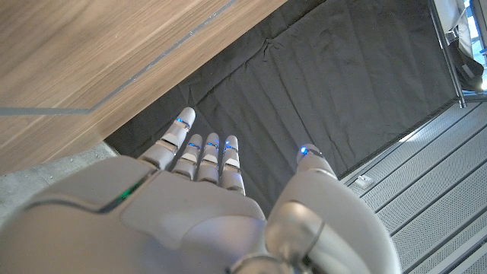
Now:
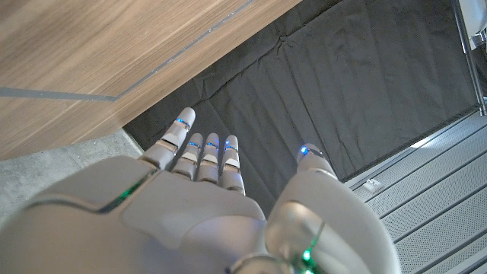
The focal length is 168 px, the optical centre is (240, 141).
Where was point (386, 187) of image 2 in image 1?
[377, 182]
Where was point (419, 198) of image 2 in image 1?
[409, 190]
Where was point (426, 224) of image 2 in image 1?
[417, 217]
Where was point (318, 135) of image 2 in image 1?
[309, 136]
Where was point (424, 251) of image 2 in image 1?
[416, 244]
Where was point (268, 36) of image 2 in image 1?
[253, 38]
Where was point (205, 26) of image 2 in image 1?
[185, 28]
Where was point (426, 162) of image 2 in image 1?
[412, 155]
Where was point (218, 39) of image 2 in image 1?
[201, 43]
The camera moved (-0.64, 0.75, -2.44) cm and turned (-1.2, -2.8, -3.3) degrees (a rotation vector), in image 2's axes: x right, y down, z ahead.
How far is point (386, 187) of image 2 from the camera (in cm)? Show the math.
Same point in image 1: (377, 182)
Lens distortion: small
Without the rotation = (377, 182) rotated by (1.2, 2.8, 3.3) degrees = (388, 188)
Disparity in x = 388 - 386 = 2 px, too small to triangulate
Depth by eye ≈ 159.6 cm
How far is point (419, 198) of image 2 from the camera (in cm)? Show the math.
Same point in image 1: (409, 190)
Lens distortion: small
Without the rotation = (409, 190) rotated by (1.2, 2.8, 3.3) degrees = (422, 199)
Disparity in x = 422 - 419 = 3 px, too small to triangulate
Depth by eye ≈ 136.5 cm
